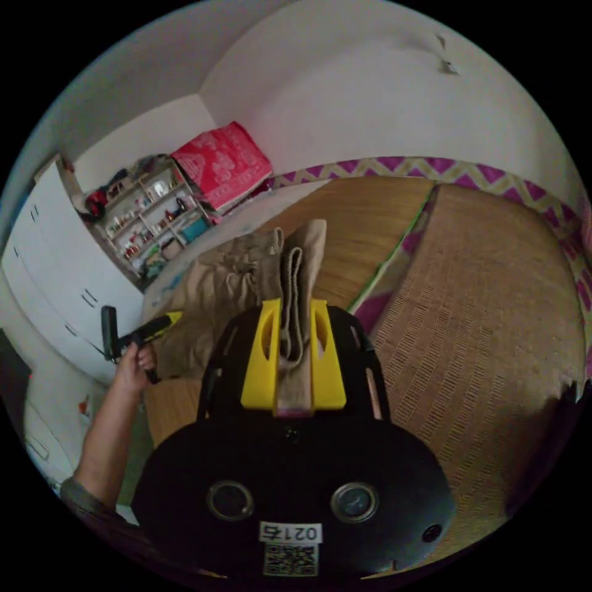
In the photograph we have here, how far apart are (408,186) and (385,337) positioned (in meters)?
1.147

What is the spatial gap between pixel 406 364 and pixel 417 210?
0.791 meters

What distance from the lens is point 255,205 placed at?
6.023ft

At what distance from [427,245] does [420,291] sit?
9.70 inches

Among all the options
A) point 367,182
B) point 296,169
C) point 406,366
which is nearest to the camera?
point 406,366

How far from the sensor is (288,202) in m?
1.434

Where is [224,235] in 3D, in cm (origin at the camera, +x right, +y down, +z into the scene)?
(-69.8, -60.7, 148.6)

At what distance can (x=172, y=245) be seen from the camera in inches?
75.43

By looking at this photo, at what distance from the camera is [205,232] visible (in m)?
2.069

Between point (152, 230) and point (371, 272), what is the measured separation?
2.566m

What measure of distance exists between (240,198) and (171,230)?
1.038 metres

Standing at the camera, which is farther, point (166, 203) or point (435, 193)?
point (166, 203)

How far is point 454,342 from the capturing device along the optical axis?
31.5 centimetres

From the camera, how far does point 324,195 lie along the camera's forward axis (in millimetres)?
1250

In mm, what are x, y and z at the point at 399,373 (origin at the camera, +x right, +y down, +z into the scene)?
(221, 159, 332)

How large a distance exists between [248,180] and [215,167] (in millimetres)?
464

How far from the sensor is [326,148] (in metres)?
1.341

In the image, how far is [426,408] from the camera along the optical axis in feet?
0.852

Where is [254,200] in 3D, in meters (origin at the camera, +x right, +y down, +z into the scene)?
(-0.608, -1.357, 2.091)

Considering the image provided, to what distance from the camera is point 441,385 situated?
0.903 feet

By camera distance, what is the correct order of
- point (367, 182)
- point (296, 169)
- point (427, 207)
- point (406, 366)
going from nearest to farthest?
1. point (406, 366)
2. point (427, 207)
3. point (367, 182)
4. point (296, 169)

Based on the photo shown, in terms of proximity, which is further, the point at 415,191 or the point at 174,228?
the point at 174,228

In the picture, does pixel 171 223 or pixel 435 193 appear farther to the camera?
pixel 171 223
